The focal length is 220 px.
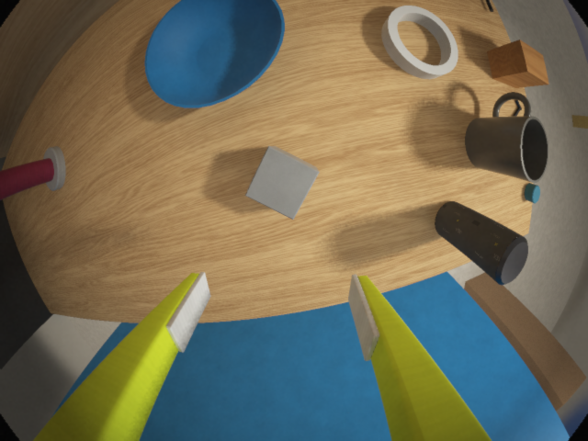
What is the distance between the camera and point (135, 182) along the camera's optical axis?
255mm

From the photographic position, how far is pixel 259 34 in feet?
0.597

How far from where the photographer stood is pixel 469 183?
9.31 inches

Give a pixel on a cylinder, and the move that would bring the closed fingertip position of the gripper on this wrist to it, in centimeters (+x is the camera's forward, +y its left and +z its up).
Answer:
(532, 193), offset (10.9, -41.6, 7.8)

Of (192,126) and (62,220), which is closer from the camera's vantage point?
(192,126)

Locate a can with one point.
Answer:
[483, 241]

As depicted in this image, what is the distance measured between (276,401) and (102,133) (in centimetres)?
66.8

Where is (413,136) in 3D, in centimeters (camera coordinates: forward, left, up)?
(22.3, -14.5, 10.2)

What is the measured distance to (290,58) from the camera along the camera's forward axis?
201 mm

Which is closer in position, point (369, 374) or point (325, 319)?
point (369, 374)

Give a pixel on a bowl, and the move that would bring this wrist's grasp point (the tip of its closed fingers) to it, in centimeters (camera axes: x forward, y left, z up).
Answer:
(212, 50), offset (9.3, 8.9, 23.6)

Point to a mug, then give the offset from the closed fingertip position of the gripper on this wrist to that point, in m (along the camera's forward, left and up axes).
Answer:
[504,142], offset (0.046, -0.236, 0.116)

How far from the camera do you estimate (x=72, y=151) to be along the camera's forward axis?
0.237 m

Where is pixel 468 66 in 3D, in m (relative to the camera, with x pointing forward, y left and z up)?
(0.180, -0.243, 0.214)

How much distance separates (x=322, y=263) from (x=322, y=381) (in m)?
0.390

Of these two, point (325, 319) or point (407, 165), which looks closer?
point (407, 165)

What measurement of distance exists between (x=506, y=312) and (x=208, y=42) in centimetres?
190.4

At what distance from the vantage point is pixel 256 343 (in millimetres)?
632

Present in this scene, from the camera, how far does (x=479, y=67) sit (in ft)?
0.581

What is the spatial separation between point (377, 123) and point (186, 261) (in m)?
0.314

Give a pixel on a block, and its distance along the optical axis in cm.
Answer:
[282,181], 19.7 cm

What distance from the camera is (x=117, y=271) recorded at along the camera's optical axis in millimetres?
312
